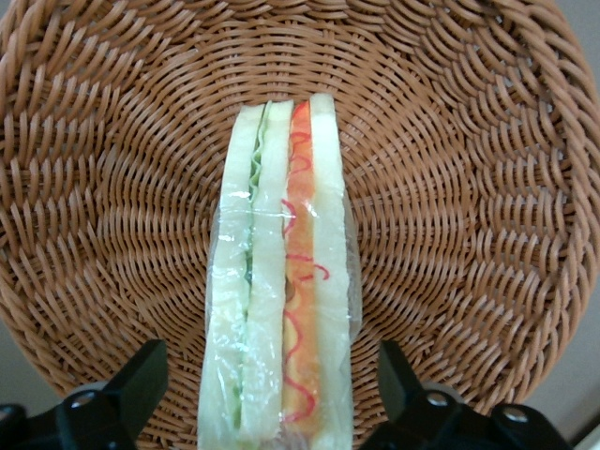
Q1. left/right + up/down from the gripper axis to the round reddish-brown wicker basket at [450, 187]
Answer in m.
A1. Right: 0.092 meters, up: 0.069 meters.

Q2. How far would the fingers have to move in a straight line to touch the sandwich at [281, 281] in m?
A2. 0.051 meters.

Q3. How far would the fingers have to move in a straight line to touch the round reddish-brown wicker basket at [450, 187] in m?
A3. 0.123 meters.

